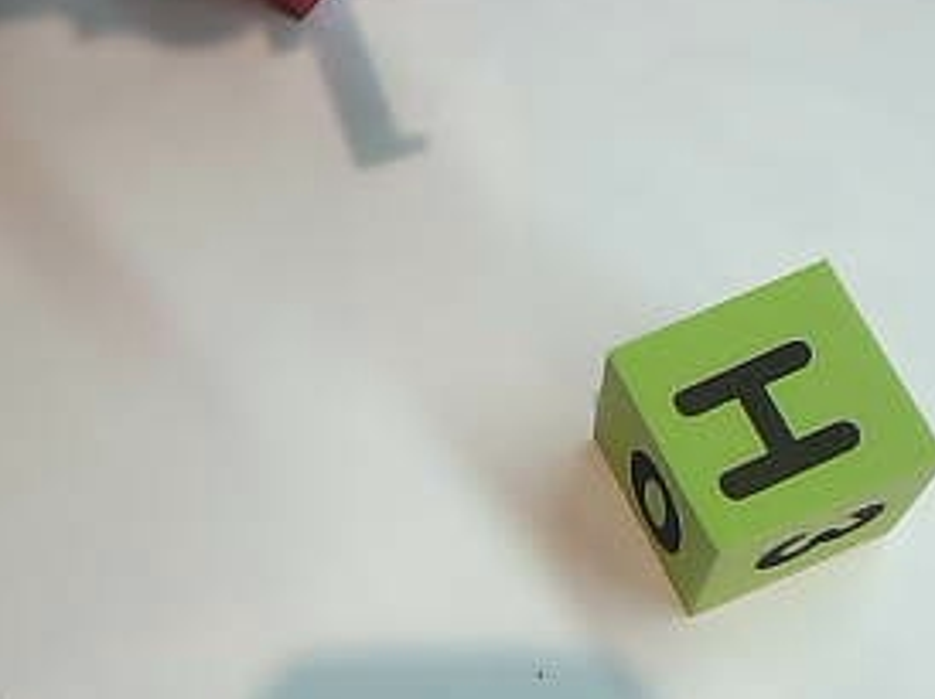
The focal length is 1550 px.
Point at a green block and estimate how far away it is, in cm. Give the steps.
Position in the image: (766, 441)
Edge pixels: (630, 500), (893, 369)
Apparent span = sqrt((893 - 630)^2 + (500 - 369)^2) = 294 px
Physical span: about 6.4 cm
Depth = focal length * physical span / apparent span = 1550 * 6.4 / 294 = 33.7 cm
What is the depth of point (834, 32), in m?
0.405
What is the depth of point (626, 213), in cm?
39.2
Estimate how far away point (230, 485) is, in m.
0.374
